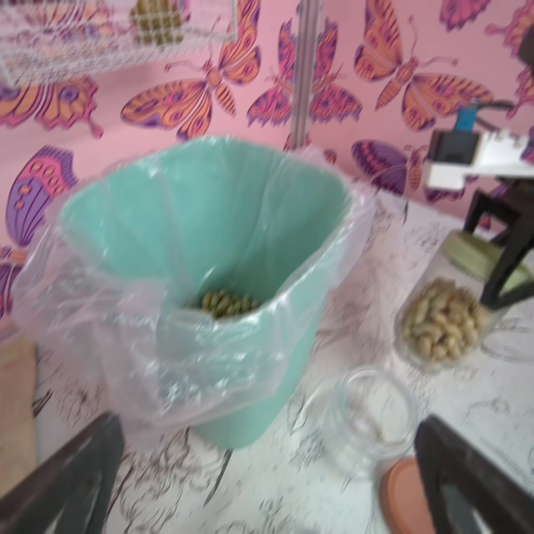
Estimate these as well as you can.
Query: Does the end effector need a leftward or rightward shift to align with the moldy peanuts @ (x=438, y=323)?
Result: The lateral correction needed for the moldy peanuts @ (x=438, y=323) is to the right.
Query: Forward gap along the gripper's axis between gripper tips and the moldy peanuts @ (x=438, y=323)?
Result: The axial distance from the jaws to the moldy peanuts @ (x=438, y=323) is 18.8 centimeters.
